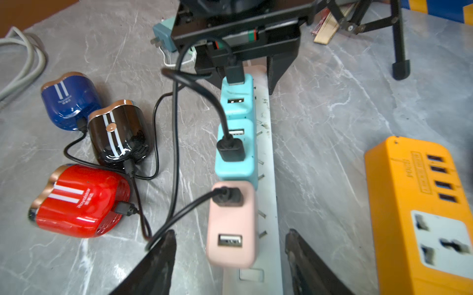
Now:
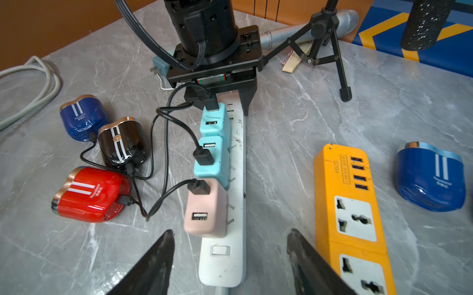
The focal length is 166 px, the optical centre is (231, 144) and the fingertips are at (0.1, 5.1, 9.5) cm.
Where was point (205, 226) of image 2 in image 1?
[240, 256]
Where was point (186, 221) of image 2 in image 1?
[210, 247]
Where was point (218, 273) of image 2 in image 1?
out of view
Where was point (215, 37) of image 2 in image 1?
out of view
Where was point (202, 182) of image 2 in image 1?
[236, 191]
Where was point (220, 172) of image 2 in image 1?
[253, 172]
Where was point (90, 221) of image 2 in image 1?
[80, 237]
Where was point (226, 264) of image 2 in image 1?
out of view
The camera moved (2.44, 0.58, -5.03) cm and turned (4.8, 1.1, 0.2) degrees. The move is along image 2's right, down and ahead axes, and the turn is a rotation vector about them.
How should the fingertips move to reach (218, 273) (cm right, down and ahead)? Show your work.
Match in image 1: out of view, so can't triangulate
Depth ≈ 14.2 cm
Right of the camera ≈ -1.1 cm
Down from the camera ≈ 10.4 cm
Offset = (right, down, depth) - fingertips = (-1.1, 10.4, 14.2) - (0.1, 5.1, 9.5) = (-1.2, 5.3, 4.7) cm
If I closed now, would that point be between the fingertips? no
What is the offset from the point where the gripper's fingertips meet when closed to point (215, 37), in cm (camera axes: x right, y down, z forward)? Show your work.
Match in image 1: out of view, so can't triangulate
Depth ≈ 14.7 cm
Right of the camera ≈ -1.4 cm
Down from the camera ≈ -8.8 cm
Offset = (right, down, depth) - fingertips = (-1.4, -8.8, 14.7) - (0.1, 5.1, 9.5) = (-1.5, -13.9, 5.2) cm
If I closed now, would that point be between the fingertips? no
